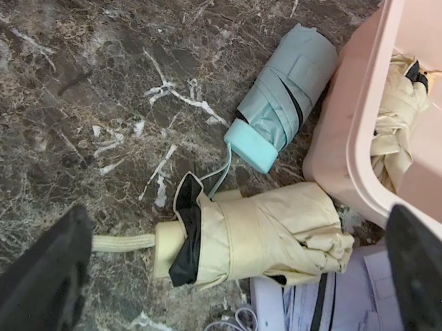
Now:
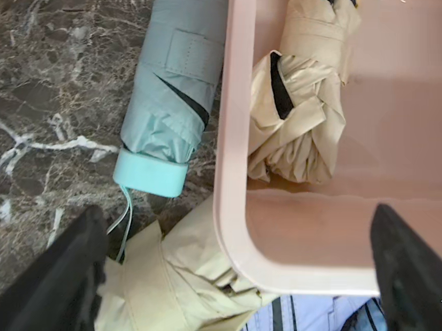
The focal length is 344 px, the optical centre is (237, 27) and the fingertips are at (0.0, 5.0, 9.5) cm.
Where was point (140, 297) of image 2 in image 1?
[236, 219]
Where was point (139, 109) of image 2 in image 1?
[259, 96]
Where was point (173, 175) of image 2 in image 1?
[270, 153]
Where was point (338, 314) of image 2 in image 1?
[368, 329]
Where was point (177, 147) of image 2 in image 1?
[277, 135]
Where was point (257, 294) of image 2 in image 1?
[324, 254]
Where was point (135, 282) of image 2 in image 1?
[231, 210]
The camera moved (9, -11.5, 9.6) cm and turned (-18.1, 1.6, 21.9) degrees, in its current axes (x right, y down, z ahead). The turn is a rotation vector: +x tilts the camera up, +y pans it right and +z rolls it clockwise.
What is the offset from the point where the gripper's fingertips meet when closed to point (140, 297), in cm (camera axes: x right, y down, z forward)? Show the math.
In image 1: (236, 219)
Lens distortion: small
Without the rotation = (236, 219) rotated by (18.1, -1.6, -21.9) degrees = (272, 86)
Parallax in y = 86 − 297 = -211 px
Pixels from centre = 86 − 27 = 59 px
Depth = (focal length × move down − pixels from centre × move ahead) / parallax = (344 × (-11.5) − 59 × 9.6) / (-211) = (-3956 − 566.4) / (-211) = -4522.4 / (-211) = 21.4 cm
Right of the camera ≈ -6.1 cm
Down from the camera ≈ 15.7 cm
From the fingertips = (right, down, depth) − fingertips = (-6.1, 15.7, 21.4) − (0.0, 5.0, 9.5) = (-6.1, 10.7, 11.9) cm
Between the fingers? no
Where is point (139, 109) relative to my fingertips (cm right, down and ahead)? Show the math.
In image 1: (259, 96)
Lens distortion: small
Without the rotation = (259, 96) rotated by (18.1, -1.6, -21.9) degrees = (253, -22)
Parallax in y = -22 − 109 = -131 px
Pixels from centre = -22 − 27 = -49 px
Depth = (focal length × move down − pixels from centre × move ahead) / parallax = (344 × (-11.5) − (-49) × 9.6) / (-131) = (-3956 − (-470.4)) / (-131) = -3485.6 / (-131) = 26.6 cm
Right of the camera ≈ -7.6 cm
Down from the camera ≈ 5.9 cm
From the fingertips = (right, down, depth) − fingertips = (-7.6, 5.9, 26.6) − (0.0, 5.0, 9.5) = (-7.6, 0.9, 17.1) cm
Between the fingers? no
